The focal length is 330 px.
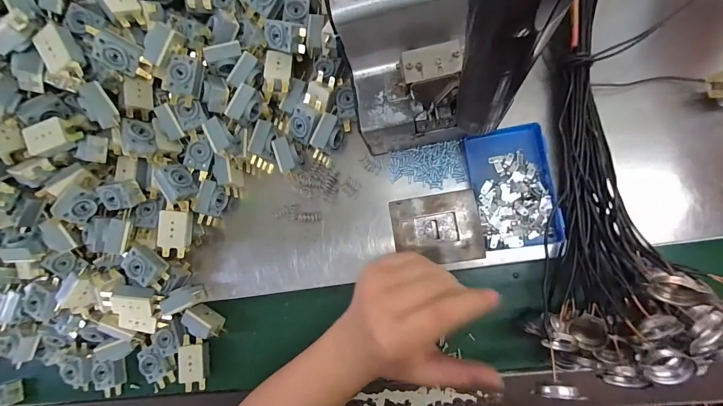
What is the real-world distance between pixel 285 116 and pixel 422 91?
16.7 centimetres

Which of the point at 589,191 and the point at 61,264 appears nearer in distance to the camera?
the point at 589,191

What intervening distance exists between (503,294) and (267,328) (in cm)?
25.2

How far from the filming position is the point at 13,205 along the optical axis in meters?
0.346

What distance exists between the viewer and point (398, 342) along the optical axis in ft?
0.720

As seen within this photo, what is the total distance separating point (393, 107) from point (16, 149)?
38.7 centimetres

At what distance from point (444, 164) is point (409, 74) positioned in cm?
11.4

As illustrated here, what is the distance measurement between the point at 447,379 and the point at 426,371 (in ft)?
0.047

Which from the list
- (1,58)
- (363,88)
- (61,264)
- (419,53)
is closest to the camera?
(419,53)

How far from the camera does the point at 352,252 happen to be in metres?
0.345

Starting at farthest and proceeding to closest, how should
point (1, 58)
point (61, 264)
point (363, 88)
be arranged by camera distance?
point (61, 264)
point (1, 58)
point (363, 88)

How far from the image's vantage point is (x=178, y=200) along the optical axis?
34.0cm

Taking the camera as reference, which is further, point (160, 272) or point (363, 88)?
point (160, 272)

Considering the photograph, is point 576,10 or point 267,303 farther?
point 267,303

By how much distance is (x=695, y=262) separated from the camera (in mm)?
354

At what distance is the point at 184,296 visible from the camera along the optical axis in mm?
350

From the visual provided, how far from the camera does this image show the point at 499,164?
326mm

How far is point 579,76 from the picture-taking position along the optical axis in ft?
0.976

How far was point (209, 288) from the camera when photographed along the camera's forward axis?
1.215ft

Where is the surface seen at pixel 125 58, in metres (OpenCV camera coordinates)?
(-0.230, -0.141, 0.325)

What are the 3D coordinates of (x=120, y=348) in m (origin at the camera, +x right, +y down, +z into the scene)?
(-0.274, 0.166, 0.379)

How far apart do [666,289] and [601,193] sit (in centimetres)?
9.2

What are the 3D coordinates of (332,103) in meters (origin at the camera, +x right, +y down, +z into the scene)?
(-0.030, -0.104, 0.348)
